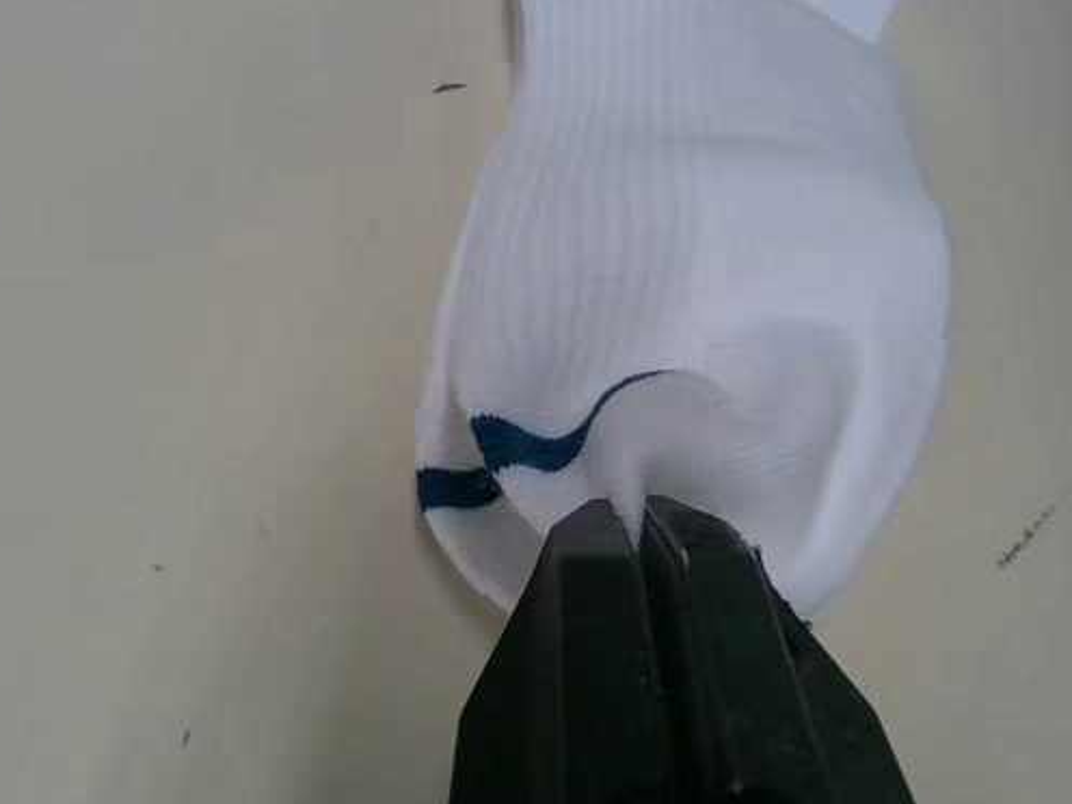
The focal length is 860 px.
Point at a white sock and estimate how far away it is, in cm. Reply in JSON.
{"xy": [694, 303], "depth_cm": 12.2}
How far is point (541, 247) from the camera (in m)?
0.133
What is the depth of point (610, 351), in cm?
12.0
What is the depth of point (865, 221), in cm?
13.2
